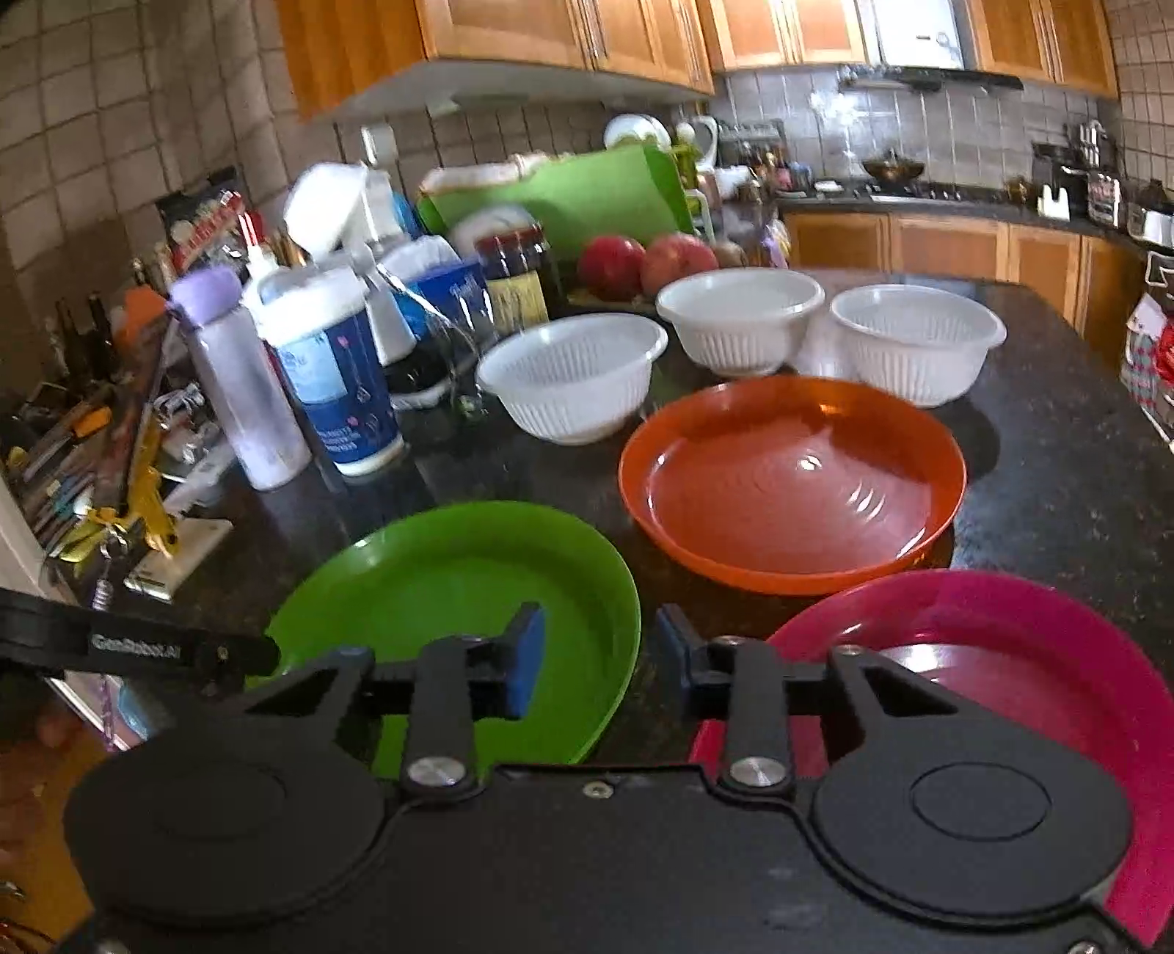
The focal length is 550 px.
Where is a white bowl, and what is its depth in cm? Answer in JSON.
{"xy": [577, 402], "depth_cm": 33.7}
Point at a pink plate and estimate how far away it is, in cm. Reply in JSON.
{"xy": [1017, 647], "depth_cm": 17.0}
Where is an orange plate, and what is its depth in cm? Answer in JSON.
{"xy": [772, 485], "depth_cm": 30.0}
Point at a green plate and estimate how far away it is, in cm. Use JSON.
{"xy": [458, 568], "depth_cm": 28.9}
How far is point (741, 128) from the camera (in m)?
2.53
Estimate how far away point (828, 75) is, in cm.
220.0
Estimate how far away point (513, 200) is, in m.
0.73
